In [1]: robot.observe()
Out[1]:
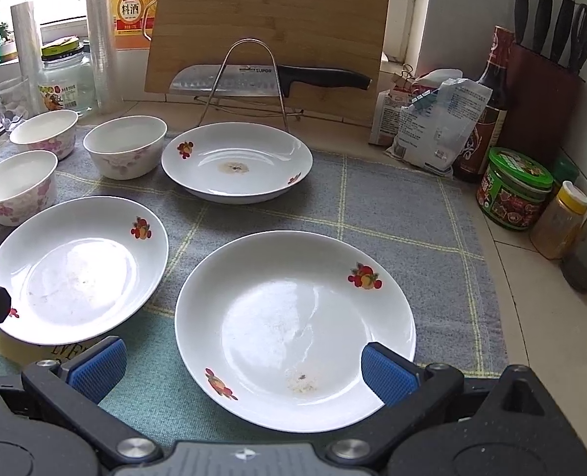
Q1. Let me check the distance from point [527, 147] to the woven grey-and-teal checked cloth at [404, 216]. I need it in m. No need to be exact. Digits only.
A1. 0.26

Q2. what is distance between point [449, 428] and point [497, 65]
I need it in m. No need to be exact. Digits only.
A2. 0.51

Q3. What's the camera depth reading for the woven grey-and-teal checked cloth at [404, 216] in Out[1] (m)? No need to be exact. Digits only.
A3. 0.42

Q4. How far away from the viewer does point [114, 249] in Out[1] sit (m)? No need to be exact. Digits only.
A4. 0.32

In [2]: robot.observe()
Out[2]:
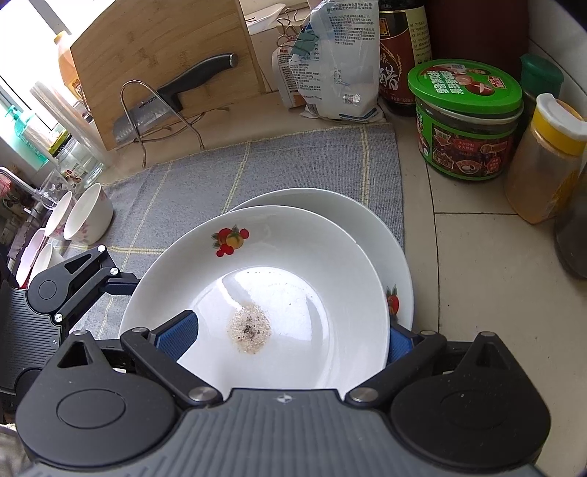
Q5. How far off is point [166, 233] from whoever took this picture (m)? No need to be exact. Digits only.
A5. 0.30

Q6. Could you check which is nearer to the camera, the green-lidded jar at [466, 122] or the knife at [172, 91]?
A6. green-lidded jar

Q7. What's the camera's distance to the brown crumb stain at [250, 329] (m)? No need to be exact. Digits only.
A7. 0.15

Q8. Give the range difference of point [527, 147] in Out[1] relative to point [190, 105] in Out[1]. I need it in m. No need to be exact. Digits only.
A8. -0.14

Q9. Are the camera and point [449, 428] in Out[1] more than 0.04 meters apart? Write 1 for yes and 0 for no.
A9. 1

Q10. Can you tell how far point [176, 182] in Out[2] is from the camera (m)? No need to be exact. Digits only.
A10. 0.35

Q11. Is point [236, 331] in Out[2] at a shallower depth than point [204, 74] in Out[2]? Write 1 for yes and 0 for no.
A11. 1

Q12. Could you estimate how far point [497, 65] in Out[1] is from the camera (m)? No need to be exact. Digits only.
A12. 0.41

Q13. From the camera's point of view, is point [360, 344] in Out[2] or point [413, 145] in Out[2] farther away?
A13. point [413, 145] in Out[2]

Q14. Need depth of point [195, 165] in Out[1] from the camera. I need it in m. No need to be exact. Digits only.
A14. 0.44

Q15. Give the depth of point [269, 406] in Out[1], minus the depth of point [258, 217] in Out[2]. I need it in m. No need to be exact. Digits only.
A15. 0.06

